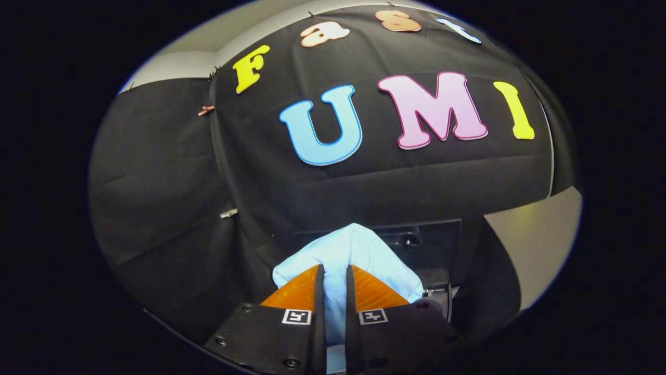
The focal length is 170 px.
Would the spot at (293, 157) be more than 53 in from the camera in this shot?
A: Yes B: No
B
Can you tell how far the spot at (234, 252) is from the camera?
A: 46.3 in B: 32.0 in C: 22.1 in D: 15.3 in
B
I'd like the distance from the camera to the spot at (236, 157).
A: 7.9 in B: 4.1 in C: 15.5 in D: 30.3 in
D
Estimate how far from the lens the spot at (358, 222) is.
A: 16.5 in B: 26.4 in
B
